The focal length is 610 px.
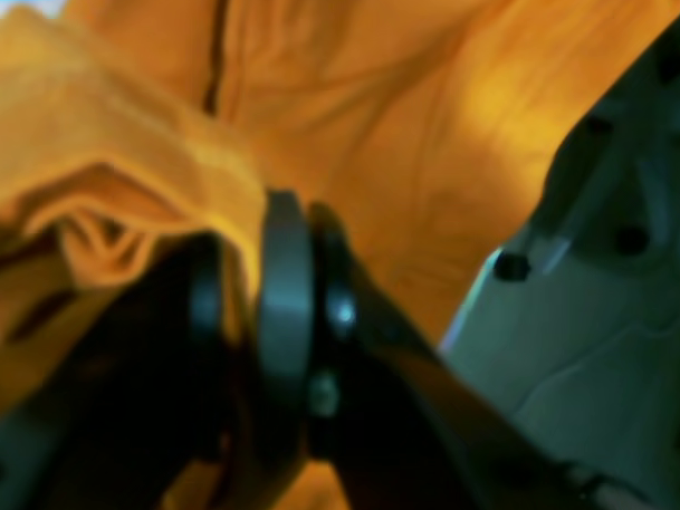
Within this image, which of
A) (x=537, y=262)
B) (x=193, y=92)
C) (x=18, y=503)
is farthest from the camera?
(x=537, y=262)

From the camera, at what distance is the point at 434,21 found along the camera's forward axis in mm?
161

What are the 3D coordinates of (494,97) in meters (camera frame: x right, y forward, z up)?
(0.043, 0.182, 0.045)

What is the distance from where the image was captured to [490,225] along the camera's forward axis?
0.19 meters

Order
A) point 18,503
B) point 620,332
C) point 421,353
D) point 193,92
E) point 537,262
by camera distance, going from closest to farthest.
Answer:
point 18,503, point 421,353, point 193,92, point 537,262, point 620,332

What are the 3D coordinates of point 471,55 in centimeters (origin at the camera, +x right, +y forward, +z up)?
(3.5, 17.6, 5.5)

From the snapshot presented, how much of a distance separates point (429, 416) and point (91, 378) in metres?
0.04

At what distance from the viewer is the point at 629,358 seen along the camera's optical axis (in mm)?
1600

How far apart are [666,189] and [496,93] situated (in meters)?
1.15

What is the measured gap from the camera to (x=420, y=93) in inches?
6.71

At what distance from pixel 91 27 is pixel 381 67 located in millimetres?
69

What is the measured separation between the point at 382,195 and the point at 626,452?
1777mm

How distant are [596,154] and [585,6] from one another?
3.740 ft

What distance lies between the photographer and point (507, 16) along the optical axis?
0.18 meters

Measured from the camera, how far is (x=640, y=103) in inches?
44.14

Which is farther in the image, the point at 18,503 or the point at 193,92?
the point at 193,92

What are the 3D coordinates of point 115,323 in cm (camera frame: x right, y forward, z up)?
(-3.4, 8.7, -1.0)

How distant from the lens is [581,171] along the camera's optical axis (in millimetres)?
1254

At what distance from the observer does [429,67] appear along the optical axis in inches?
6.62

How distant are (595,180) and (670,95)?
0.651 ft

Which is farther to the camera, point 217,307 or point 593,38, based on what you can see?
point 593,38

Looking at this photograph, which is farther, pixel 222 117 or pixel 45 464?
pixel 222 117

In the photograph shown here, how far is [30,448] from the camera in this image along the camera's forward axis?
63mm
